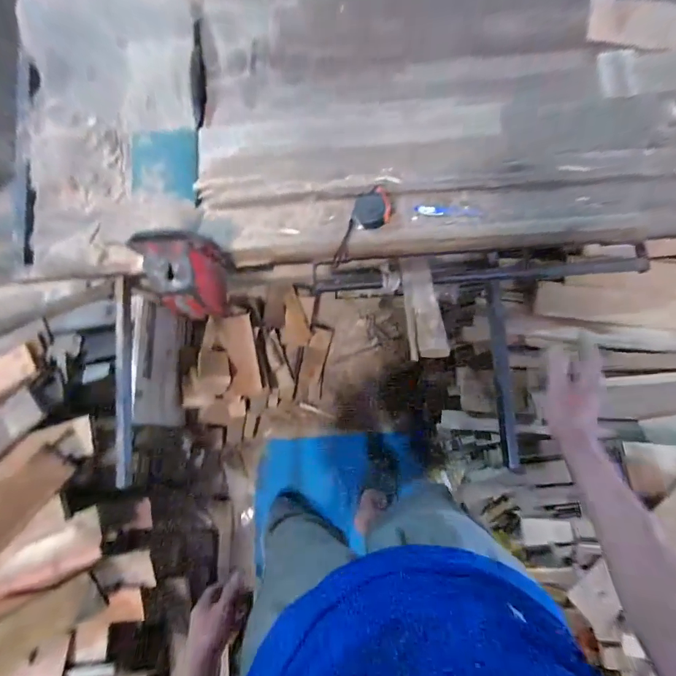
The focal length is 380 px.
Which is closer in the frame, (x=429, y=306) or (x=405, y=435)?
(x=429, y=306)

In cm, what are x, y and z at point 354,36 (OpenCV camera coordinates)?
(3.6, -67.4, 84.1)

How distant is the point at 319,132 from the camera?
31.42 inches

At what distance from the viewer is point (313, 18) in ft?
2.758

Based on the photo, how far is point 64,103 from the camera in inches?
33.20

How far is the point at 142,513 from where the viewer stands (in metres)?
0.947

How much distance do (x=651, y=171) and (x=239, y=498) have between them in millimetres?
1408

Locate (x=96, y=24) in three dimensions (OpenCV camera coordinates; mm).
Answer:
(-552, -715, 858)

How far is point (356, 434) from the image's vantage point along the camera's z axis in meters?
1.377

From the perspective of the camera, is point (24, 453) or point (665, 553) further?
point (24, 453)

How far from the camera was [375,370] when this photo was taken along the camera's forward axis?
139.8 cm

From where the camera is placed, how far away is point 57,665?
2.741 feet

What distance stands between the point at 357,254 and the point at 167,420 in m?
0.816

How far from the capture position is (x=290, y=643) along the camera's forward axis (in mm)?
428

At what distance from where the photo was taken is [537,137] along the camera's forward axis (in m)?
0.755

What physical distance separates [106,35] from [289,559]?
1247 millimetres

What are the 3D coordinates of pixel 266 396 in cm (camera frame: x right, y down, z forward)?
(-24.9, 20.4, 131.0)

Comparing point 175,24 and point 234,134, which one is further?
point 175,24

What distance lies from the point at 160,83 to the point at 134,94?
6.3cm

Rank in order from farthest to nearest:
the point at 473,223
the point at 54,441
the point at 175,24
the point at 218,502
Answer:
the point at 218,502
the point at 175,24
the point at 54,441
the point at 473,223

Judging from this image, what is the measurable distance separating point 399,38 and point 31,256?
926 millimetres

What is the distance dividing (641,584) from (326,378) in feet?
3.533

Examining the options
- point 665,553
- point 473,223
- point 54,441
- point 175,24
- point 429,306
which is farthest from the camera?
point 175,24
